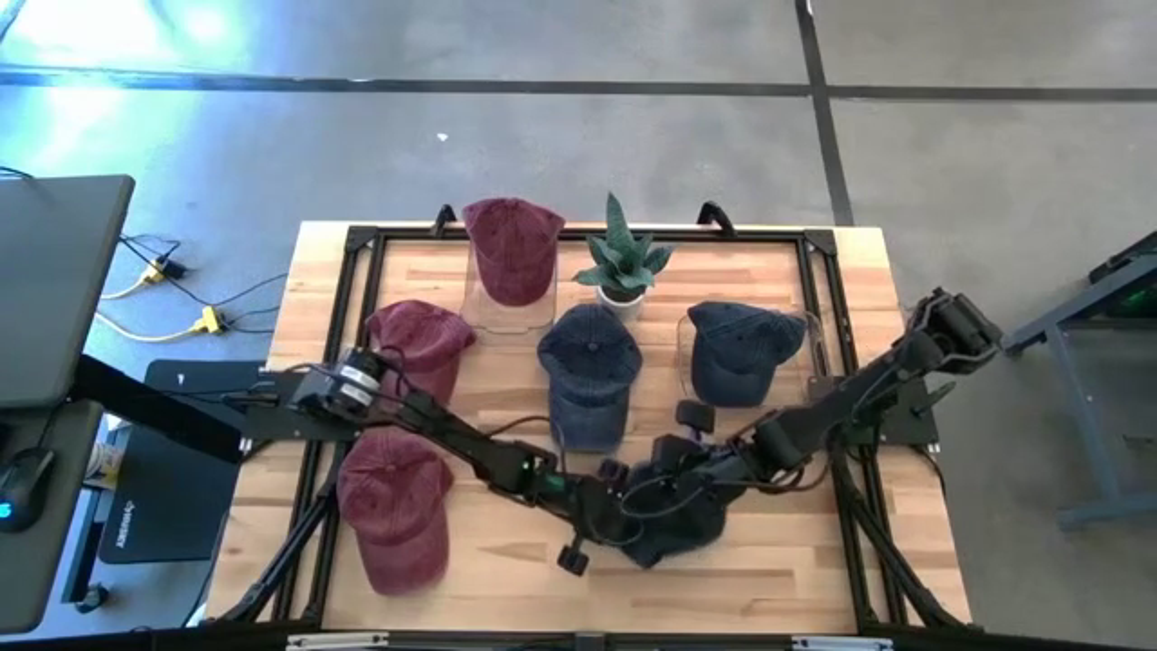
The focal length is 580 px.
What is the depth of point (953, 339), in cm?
67.7
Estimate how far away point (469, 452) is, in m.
0.757
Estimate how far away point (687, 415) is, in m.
0.835
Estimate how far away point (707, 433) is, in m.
0.851
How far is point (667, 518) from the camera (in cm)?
78.1
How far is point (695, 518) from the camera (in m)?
0.796
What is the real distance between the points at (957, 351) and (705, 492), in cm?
34.0
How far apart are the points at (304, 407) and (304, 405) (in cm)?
1.9
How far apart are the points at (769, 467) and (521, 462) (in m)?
0.333
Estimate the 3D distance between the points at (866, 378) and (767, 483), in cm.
17.0
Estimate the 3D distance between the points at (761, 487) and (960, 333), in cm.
29.3
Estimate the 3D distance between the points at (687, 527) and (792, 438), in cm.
20.4
